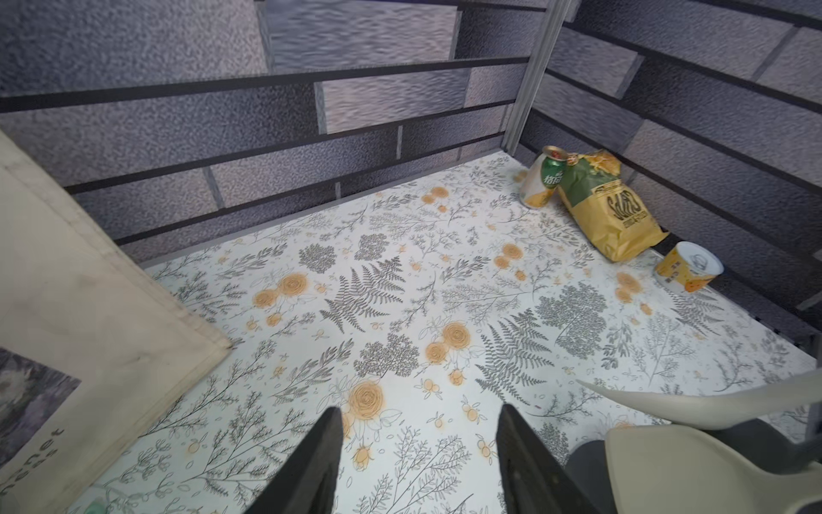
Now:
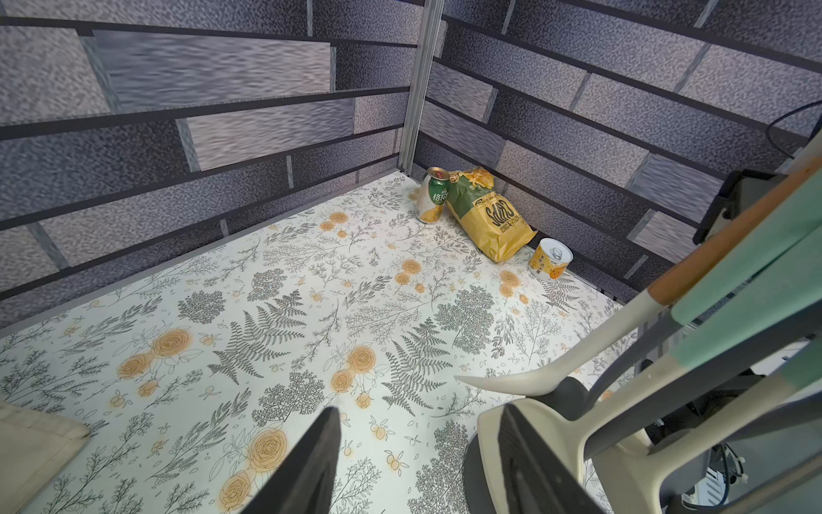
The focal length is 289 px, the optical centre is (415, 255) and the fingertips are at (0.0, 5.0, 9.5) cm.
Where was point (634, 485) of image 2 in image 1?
out of view
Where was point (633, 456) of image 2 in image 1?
out of view
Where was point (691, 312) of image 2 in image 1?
out of view
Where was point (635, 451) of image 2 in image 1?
out of view
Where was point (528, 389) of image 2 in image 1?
[694, 418]
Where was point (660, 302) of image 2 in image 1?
out of view
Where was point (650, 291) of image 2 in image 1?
out of view
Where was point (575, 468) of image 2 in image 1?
out of view
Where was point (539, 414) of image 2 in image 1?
[706, 449]
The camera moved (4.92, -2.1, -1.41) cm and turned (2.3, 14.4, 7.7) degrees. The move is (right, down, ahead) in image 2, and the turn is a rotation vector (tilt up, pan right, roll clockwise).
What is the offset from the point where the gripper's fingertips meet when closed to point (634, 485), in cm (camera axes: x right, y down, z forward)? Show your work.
In image 1: out of view, so can't triangulate
Estimated depth: about 22.3 cm
Right of the camera: about 17.0 cm
Down from the camera: about 16.7 cm
From the fingertips = (right, down, depth) - fingertips = (17.0, 16.7, 22.3) - (0.0, 5.0, 9.5) = (17.0, 11.7, 12.8) cm
Between the fingers? no
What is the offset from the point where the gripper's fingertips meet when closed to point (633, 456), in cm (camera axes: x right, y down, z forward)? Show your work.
In image 1: out of view, so can't triangulate
Estimated depth: about 22.8 cm
Right of the camera: about 17.3 cm
Down from the camera: about 14.9 cm
From the fingertips = (right, down, depth) - fingertips = (17.3, 14.9, 22.8) - (0.0, 5.0, 9.5) = (17.3, 9.9, 13.3) cm
Between the fingers? no
